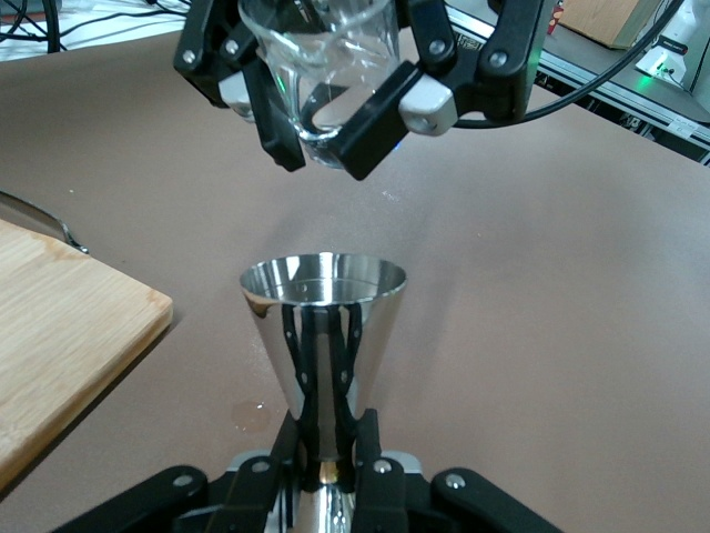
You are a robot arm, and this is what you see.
Q: Of the cup at (322, 77) and pixel (326, 234), which sits deeper in the scene?
A: pixel (326, 234)
Q: At what distance from the camera does pixel (412, 146) appear? I need it in cm. Number only.
A: 54.3
Q: what depth is the polished jigger at (322, 333) at
I need it in cm. Number only.
A: 10.4
Q: Let me know the depth of pixel (132, 254). I need it in cm. Number only.
A: 27.4
Q: What is the distance between the camera and pixel (592, 331)? I need it in cm. Number only.
A: 37.6
